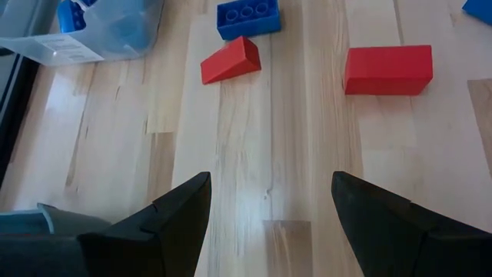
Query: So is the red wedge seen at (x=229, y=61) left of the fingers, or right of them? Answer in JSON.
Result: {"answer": "left"}
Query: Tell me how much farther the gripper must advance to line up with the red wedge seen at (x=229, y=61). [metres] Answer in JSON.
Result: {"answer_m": 0.163}
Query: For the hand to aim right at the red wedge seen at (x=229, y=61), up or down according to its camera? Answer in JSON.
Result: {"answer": "up"}
